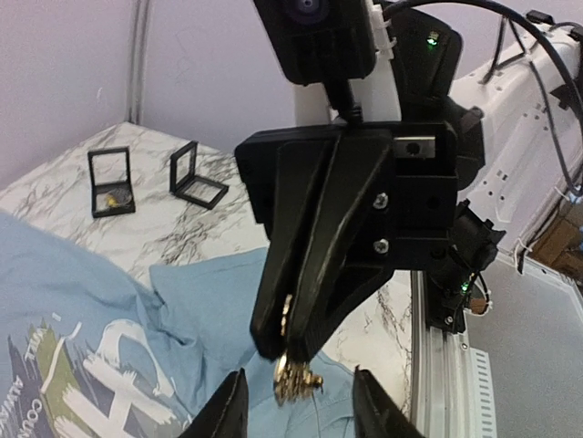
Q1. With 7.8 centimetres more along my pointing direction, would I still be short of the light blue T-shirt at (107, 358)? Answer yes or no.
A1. Yes

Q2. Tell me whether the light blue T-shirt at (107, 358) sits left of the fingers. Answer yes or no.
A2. Yes

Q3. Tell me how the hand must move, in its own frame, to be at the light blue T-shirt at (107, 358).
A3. Left: 18.9 centimetres, down: 13.5 centimetres and forward: 10.5 centimetres

